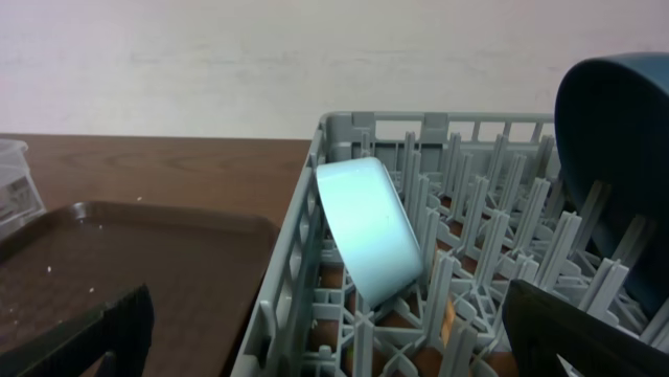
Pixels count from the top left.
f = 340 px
Is the white bowl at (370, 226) on the gripper's right or left side?
a. right b. left
=> a
Tell me the along-axis distance from the gripper's tips to the white bowl.
a. 12 centimeters b. 19 centimeters c. 7 centimeters d. 30 centimeters
=> a
